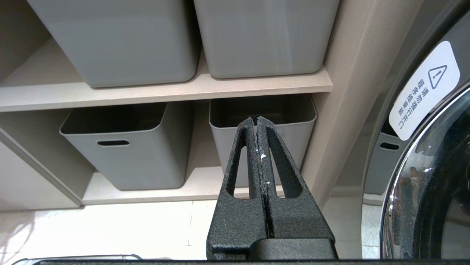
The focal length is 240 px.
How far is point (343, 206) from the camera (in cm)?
43.7
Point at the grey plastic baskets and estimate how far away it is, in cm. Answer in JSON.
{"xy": [128, 147], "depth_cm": 59.7}
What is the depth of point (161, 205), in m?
0.793
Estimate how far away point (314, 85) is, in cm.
45.3
